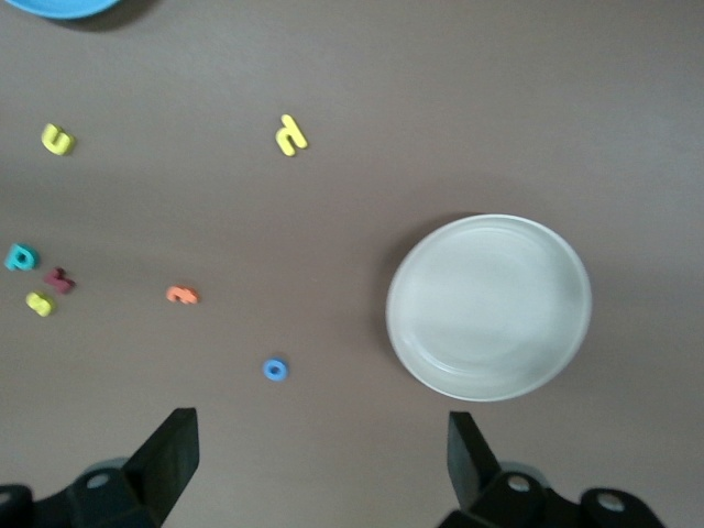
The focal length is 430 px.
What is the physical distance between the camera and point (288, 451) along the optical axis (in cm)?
50.8

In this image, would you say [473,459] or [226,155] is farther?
[226,155]

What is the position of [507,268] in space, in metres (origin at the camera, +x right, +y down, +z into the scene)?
(0.153, 0.003, 0.427)

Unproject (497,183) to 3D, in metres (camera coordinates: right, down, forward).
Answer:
(0.139, -0.080, 0.413)

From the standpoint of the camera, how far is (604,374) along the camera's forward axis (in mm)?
456

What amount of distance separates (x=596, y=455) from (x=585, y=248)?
247 mm

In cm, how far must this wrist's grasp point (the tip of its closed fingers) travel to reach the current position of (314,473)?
40.1

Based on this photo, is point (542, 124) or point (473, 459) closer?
point (473, 459)

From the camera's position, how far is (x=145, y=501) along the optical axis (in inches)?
4.46

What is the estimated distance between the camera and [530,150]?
40.4 centimetres

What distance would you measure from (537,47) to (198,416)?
528 mm

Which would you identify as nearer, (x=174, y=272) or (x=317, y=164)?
(x=317, y=164)

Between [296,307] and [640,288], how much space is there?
1.170 ft

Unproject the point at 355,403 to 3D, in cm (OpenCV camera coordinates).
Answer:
(0.1, 15.7, 48.5)

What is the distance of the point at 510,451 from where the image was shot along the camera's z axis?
488mm

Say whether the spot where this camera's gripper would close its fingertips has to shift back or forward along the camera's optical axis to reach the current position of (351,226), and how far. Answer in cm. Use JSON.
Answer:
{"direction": "forward", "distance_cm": 26.9}

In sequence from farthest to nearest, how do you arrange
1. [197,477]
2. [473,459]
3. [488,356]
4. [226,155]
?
[197,477]
[488,356]
[226,155]
[473,459]

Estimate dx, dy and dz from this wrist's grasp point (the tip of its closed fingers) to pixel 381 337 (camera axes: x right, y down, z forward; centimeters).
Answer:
(3.9, 1.8, 29.8)

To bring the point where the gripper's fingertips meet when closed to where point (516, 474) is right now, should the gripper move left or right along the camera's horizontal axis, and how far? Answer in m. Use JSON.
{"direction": "right", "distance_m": 0.052}

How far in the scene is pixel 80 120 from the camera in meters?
0.42

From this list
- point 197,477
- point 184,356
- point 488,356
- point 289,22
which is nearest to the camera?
point 289,22

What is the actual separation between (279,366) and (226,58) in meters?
0.32

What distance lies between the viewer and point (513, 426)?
1.573 ft

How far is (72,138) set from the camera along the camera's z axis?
42.4 cm

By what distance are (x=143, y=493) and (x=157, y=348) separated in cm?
40.8

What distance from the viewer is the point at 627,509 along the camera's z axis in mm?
92

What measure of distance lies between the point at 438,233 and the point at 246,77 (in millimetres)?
235
